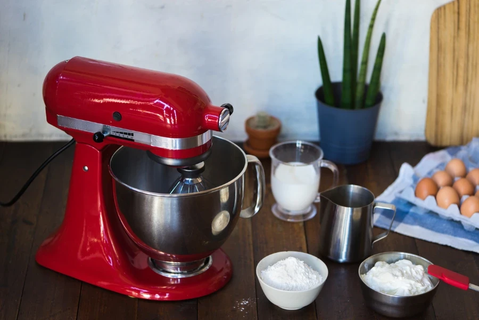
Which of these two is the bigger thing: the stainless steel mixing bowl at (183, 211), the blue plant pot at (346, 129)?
I think the stainless steel mixing bowl.
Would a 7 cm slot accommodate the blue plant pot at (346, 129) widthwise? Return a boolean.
False
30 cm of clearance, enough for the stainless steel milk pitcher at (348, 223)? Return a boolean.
True
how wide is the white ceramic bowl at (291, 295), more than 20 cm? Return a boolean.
False
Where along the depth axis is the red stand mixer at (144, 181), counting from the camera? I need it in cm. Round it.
Roughly 144 cm.
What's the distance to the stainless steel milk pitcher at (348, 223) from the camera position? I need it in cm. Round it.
The depth is 143 cm.
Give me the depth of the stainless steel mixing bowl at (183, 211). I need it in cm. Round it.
About 130 cm from the camera.
